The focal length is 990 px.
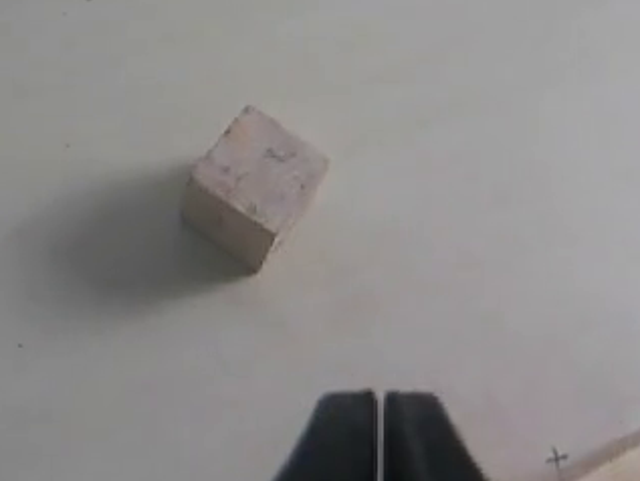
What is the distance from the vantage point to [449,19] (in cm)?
45.7

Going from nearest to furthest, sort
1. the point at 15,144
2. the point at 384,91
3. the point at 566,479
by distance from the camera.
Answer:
the point at 566,479 < the point at 15,144 < the point at 384,91

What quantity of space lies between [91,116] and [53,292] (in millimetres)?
74

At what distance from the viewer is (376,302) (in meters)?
0.40

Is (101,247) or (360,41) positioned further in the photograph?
(360,41)

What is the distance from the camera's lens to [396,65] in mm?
441

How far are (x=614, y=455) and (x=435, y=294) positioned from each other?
0.347ft

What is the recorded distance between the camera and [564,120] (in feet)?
1.48

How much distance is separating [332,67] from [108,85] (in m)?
0.10

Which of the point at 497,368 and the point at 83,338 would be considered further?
the point at 497,368

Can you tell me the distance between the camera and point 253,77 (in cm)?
42.1

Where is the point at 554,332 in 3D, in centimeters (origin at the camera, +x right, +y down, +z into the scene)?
(9.7, 3.8, 40.8)

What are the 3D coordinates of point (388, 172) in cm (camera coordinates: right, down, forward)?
(2.9, -2.9, 41.9)

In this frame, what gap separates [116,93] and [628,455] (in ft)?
0.78

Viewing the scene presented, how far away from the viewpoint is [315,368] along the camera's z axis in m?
0.38

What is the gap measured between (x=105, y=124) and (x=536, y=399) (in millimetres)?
203

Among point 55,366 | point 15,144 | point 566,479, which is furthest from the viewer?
point 15,144

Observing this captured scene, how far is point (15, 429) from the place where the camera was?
1.144 feet

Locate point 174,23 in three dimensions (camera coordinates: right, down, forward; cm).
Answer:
(-6.1, -9.2, 42.3)

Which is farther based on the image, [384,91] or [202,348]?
[384,91]

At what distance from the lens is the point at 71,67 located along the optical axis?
40.4 cm

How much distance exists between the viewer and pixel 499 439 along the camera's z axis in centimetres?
38.6

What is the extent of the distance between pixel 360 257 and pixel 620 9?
0.20m
